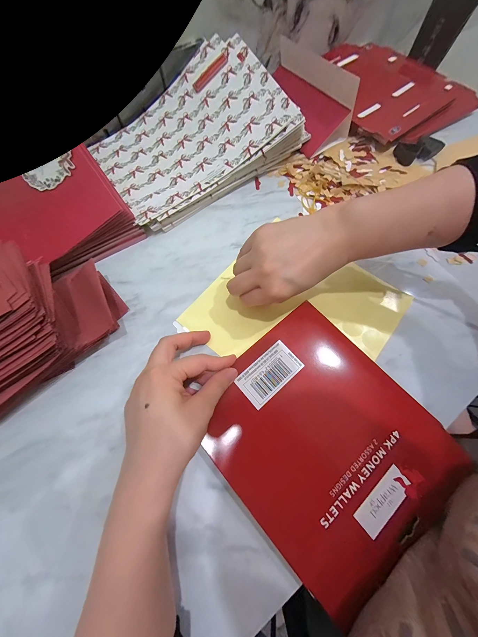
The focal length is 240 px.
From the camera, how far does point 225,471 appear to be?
0.220 meters

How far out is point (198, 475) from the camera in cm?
23.1

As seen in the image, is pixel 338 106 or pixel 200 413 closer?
pixel 200 413

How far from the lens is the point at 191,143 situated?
351 millimetres

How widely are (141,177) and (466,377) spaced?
49.0 centimetres

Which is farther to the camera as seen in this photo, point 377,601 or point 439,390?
point 439,390

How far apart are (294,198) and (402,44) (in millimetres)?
652

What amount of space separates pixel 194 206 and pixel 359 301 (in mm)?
266

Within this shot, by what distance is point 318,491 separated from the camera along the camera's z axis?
0.709 feet

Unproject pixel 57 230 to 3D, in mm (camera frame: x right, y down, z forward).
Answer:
(-224, -109, 290)

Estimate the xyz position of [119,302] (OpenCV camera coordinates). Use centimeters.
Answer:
(-15.3, -2.1, 29.9)

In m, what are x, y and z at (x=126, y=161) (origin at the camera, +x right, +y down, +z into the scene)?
(-0.170, -0.236, 0.354)

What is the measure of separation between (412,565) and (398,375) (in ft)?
0.535

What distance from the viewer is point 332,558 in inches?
7.85

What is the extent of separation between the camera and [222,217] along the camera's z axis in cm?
35.2

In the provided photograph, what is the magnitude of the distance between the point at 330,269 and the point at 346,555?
253mm

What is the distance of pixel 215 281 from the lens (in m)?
0.314

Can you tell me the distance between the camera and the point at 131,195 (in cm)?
33.2

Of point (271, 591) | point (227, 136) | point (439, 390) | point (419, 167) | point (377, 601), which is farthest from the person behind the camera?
point (419, 167)

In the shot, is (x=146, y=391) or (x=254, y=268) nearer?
(x=146, y=391)

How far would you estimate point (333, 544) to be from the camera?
7.98 inches

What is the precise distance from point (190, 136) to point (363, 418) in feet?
1.437

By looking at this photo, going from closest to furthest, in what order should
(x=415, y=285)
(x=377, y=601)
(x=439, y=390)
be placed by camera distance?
(x=377, y=601) → (x=439, y=390) → (x=415, y=285)
